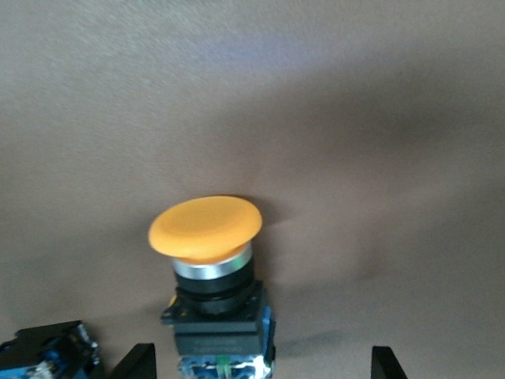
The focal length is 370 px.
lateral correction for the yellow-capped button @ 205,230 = left
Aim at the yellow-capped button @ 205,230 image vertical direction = up
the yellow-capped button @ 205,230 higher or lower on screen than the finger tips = higher
